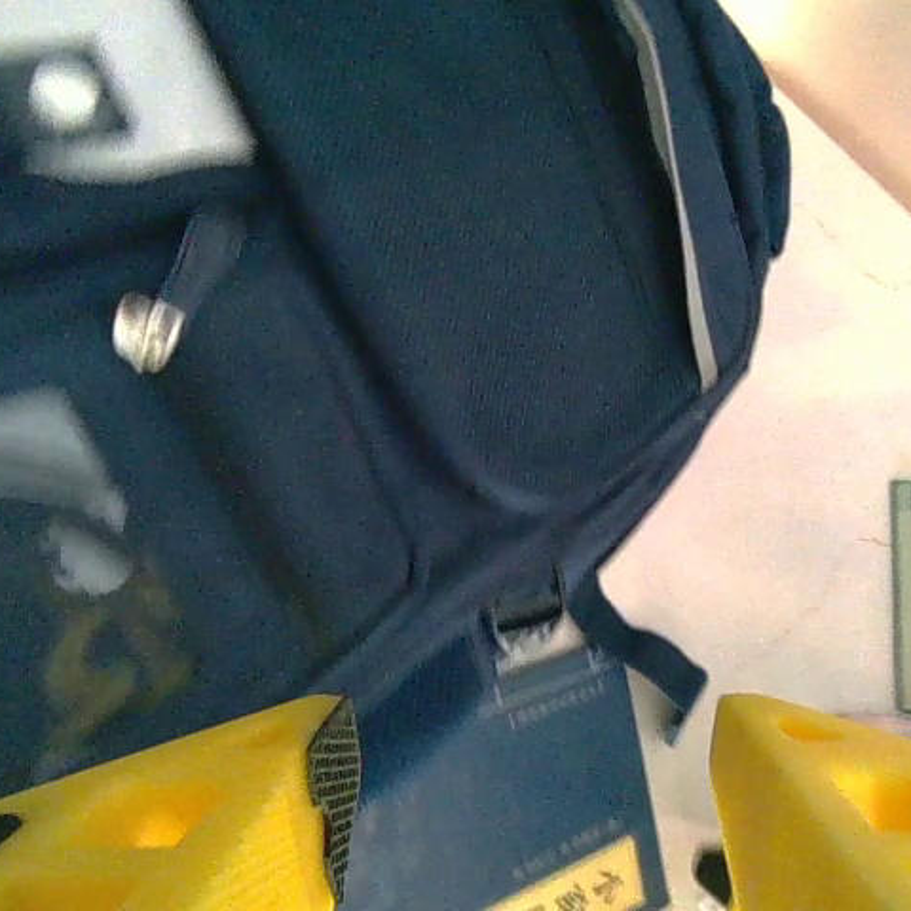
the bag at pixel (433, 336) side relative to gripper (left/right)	Left
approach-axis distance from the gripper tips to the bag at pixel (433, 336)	6.1 in
